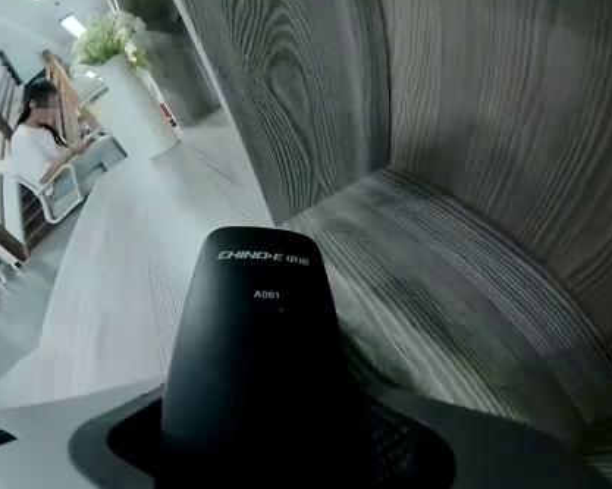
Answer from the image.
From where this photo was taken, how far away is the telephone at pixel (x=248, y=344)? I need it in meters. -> 0.08m.
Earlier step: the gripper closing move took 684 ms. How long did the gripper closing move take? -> 684 ms
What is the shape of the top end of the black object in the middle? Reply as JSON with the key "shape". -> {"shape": "rounded rectangle"}
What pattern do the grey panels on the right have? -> Wood grain lines
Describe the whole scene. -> A black object with white lettering stands at the front of the view, close to grey wood-grain panels. A pale tabletop stretches away to the left, with a white vase of flowers on it. Beyond the table, a person in a white top is sitting on a chair.
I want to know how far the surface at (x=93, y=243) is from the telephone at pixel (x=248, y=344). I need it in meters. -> 0.35m.
